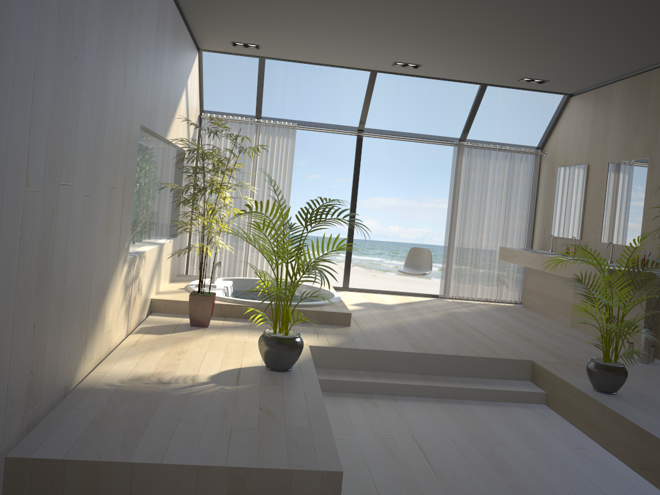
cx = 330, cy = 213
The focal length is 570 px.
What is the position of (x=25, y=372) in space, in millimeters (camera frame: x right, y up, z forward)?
(-1299, -681, 2434)

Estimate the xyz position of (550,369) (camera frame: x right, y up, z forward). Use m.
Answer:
(1.70, -1.21, 4.41)

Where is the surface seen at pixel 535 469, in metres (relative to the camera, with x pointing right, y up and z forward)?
(1.16, -1.44, 3.21)

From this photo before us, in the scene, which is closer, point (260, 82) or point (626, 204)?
point (626, 204)

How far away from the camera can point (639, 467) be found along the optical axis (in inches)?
129

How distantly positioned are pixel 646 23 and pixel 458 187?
11.0 feet

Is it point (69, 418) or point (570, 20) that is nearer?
point (69, 418)

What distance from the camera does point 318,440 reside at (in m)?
2.68

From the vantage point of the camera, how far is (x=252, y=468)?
2.35m

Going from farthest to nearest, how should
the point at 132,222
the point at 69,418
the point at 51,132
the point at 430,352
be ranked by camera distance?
the point at 430,352 > the point at 132,222 > the point at 69,418 > the point at 51,132

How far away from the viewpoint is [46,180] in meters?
2.47

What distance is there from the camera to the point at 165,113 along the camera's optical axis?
195 inches

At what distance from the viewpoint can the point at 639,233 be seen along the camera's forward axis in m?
5.56

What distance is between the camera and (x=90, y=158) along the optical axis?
9.97 ft

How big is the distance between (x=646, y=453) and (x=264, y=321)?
2347mm

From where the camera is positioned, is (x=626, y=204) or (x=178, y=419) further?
(x=626, y=204)

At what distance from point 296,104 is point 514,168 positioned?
1095 centimetres

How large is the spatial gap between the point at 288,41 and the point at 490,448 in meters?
4.28

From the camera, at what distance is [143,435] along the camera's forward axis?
256 cm

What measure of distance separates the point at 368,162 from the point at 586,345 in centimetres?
1273

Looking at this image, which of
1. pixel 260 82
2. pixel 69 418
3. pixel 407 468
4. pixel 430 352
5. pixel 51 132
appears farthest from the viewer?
pixel 260 82

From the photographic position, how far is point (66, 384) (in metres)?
2.99

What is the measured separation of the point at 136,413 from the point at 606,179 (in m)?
5.37
